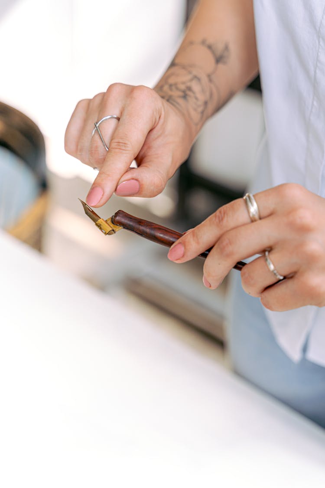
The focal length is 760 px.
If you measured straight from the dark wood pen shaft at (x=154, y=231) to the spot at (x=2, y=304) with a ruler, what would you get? The actual distance between the dark wood pen shaft at (x=154, y=231) and the spot at (x=2, y=304) is close to 25.1cm.
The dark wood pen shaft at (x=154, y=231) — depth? The dark wood pen shaft at (x=154, y=231) lies at roughly 46.8cm from the camera.
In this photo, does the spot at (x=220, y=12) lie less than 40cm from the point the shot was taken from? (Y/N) N
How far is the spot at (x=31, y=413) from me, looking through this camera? Along the camera's viewing axis, the spot at (x=31, y=413) is 57.5cm out.
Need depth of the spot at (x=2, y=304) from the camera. The range from the camera to the spot at (x=2, y=304) is 66.9cm.
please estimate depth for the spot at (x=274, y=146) The spot at (x=274, y=146) sits 58.3cm from the camera.
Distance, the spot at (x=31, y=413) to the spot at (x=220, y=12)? The 3D distance between the spot at (x=31, y=413) and the spot at (x=220, y=12) comes to 34.4cm.
